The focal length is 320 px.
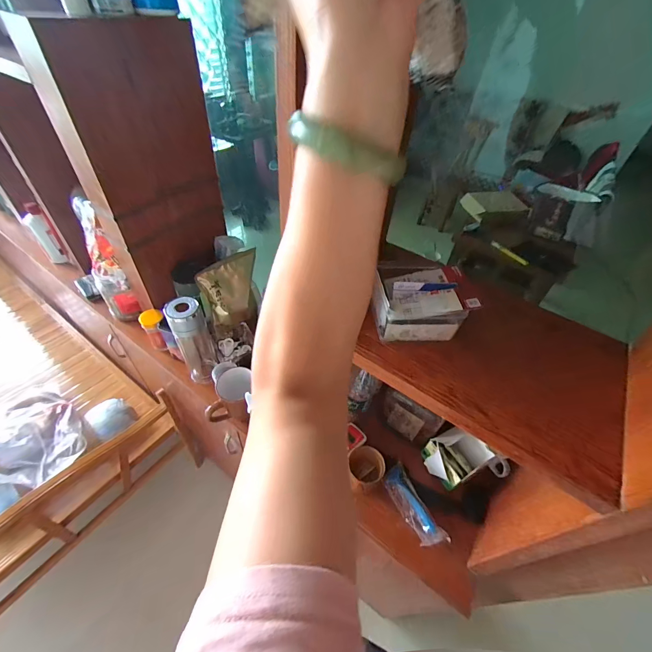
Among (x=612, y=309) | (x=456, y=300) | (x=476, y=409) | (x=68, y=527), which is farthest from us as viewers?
(x=612, y=309)

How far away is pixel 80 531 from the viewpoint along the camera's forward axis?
90.4cm

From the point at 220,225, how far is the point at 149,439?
69.9 cm

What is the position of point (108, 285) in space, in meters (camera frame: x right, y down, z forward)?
(-0.578, -0.108, 0.847)

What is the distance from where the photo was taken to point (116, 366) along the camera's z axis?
1283 mm

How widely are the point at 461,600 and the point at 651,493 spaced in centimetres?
39.2

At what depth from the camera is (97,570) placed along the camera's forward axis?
40.07 inches

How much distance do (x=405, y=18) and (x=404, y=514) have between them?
27.59 inches

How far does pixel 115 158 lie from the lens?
1.960ft

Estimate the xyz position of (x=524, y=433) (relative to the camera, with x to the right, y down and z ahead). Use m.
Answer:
(0.219, 0.119, 0.352)

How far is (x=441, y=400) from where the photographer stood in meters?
0.37

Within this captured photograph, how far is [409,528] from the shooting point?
589 mm

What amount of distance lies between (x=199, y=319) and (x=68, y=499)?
0.65 m

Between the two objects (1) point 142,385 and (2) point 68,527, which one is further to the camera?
(1) point 142,385

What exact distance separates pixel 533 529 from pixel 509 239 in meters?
2.13

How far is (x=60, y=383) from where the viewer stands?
3.647ft

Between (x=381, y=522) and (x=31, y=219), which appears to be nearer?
(x=381, y=522)

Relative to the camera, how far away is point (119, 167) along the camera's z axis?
608 millimetres

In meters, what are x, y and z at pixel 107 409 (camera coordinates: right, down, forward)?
(-0.716, 0.274, 1.046)

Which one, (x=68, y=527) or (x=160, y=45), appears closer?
(x=160, y=45)

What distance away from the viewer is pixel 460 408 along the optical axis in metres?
0.37

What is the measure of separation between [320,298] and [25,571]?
1.16 m

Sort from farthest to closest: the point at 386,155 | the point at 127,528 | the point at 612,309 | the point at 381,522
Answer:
the point at 612,309 → the point at 127,528 → the point at 381,522 → the point at 386,155
